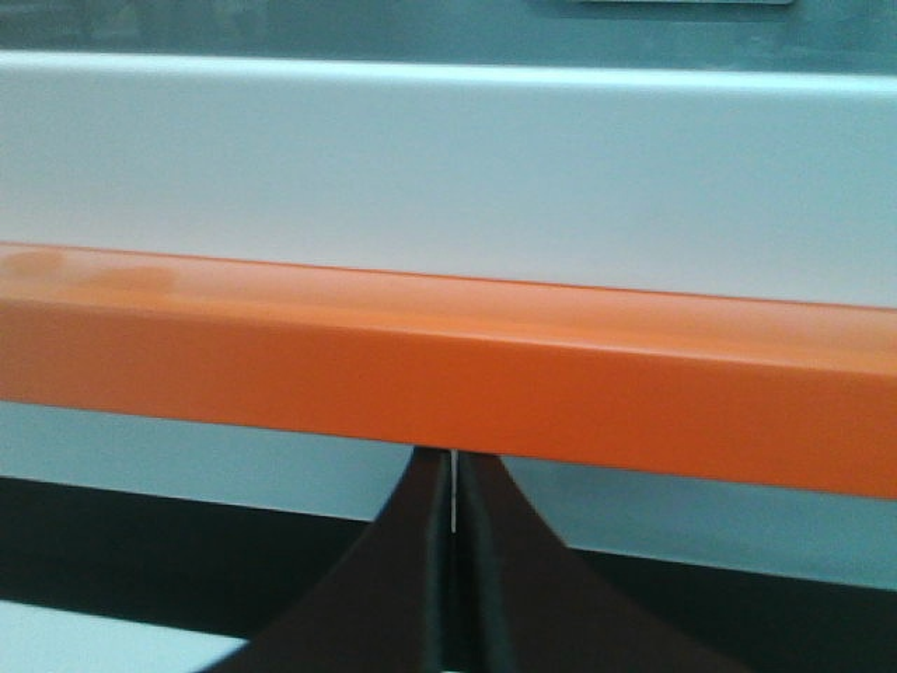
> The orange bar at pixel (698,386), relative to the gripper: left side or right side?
right
